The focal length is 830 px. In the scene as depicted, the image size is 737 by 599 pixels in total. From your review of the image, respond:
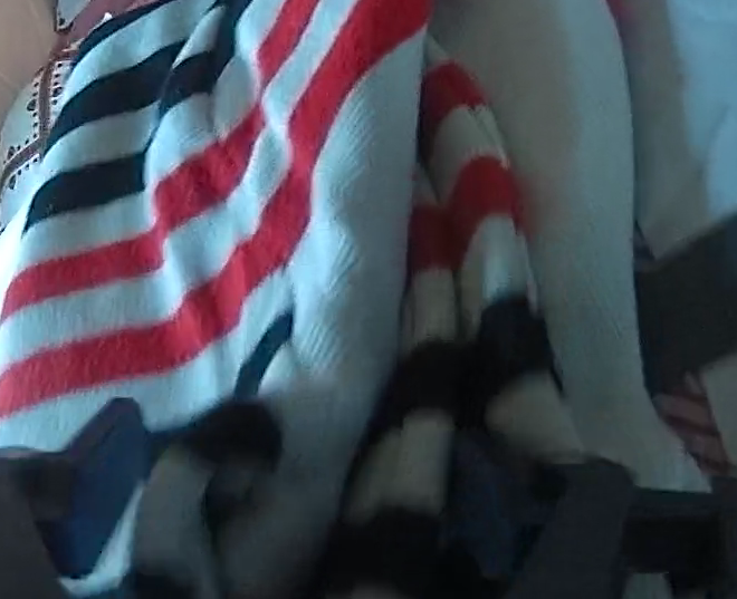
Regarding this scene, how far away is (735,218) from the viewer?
0.15 metres

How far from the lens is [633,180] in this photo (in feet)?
0.55

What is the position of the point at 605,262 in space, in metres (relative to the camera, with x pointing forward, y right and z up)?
(0.160, 0.047, 0.007)

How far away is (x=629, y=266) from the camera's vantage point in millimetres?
159

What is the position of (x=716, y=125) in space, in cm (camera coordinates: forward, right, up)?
(16.0, 7.3, 3.5)

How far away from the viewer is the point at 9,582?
6.8 centimetres

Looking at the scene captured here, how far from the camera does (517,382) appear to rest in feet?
0.46

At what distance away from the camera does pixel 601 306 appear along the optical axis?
0.16 m

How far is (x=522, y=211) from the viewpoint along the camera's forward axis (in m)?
0.17

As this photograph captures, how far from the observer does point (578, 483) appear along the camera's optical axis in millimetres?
93

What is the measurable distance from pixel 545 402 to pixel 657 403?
2.9 cm

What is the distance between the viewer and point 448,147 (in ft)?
0.60

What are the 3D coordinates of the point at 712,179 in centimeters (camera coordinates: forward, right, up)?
(15.8, 7.0, 2.3)
